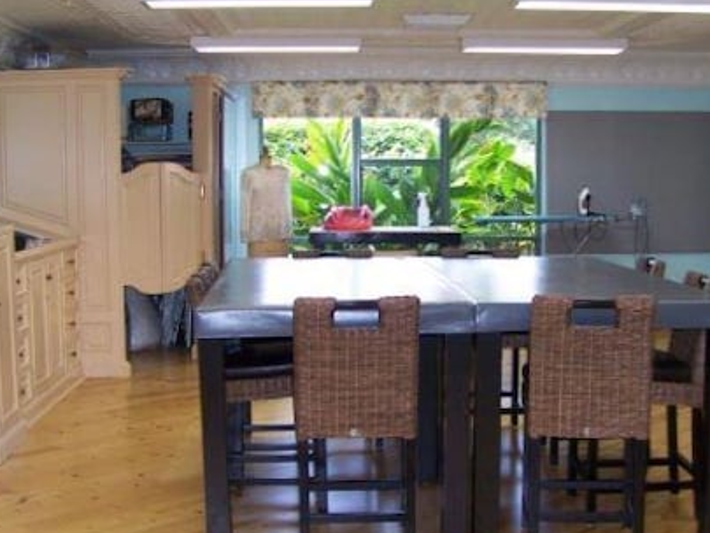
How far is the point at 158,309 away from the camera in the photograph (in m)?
8.75

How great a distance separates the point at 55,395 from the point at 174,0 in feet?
8.91

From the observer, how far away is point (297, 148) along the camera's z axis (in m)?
9.58

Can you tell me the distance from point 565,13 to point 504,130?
272cm

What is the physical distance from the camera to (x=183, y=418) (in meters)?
6.23

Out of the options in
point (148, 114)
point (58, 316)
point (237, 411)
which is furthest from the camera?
point (148, 114)

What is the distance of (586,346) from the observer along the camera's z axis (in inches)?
146

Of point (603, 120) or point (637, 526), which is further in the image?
point (603, 120)

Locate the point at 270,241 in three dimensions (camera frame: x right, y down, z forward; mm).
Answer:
(-710, -216, 8549)

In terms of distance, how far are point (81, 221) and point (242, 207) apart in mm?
1644

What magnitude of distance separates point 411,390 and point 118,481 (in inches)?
76.5

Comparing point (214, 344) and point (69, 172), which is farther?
point (69, 172)

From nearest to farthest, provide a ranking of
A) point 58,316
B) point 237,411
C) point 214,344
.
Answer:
point 214,344
point 237,411
point 58,316

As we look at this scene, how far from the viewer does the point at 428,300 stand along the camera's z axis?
12.9 ft

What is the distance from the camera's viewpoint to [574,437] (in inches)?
149

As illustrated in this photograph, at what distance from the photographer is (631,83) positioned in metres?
9.39

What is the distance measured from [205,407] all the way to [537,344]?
4.18ft

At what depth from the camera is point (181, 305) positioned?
8.63 metres

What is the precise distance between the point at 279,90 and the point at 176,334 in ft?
7.93

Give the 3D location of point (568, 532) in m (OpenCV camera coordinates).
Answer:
(0.91, 1.13, 4.27)

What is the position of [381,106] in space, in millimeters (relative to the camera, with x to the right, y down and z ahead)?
(245, -1485, 9306)

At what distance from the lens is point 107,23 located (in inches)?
282

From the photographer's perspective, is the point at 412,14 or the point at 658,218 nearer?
the point at 412,14
